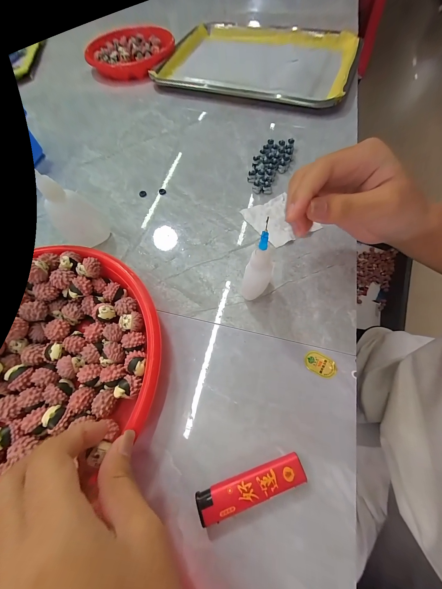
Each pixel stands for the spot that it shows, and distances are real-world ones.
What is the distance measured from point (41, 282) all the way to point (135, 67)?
45.5 centimetres

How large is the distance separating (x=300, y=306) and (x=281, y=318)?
0.075 feet

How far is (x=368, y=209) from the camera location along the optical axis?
15.3 centimetres

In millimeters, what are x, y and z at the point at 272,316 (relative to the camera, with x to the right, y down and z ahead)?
(50, 22, 212)

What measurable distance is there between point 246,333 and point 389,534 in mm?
276

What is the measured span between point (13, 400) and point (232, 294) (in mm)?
208

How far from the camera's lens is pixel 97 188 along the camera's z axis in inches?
11.87

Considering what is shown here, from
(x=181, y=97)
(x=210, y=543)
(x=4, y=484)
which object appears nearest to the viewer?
(x=4, y=484)

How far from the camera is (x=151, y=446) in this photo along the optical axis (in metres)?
0.173

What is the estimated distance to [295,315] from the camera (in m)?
0.211

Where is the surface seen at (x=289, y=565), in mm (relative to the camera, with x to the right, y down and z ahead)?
(45, 176, 141)

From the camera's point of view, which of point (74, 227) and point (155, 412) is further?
point (74, 227)

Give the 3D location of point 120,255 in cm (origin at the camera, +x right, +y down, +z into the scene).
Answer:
(-11.7, -4.5, 25.4)

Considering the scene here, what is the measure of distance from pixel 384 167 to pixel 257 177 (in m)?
0.163

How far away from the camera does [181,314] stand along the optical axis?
0.219m

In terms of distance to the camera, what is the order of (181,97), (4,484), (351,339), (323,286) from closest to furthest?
1. (4,484)
2. (351,339)
3. (323,286)
4. (181,97)

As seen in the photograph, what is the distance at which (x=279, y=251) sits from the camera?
0.243m

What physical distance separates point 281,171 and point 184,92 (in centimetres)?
25.8

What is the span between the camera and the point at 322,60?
409mm

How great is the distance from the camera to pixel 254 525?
0.151 m

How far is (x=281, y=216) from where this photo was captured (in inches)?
10.21

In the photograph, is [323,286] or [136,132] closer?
[323,286]

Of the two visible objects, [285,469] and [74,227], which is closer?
[285,469]
